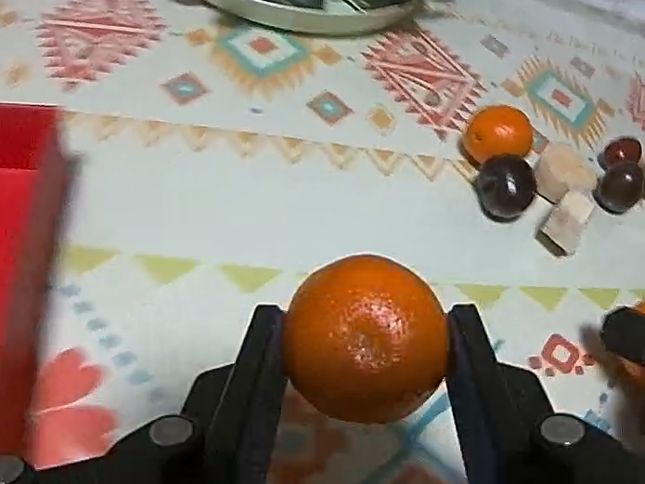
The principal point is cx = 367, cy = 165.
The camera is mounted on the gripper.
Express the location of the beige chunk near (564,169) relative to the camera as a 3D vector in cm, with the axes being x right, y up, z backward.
(9.4, 0.1, -26.1)
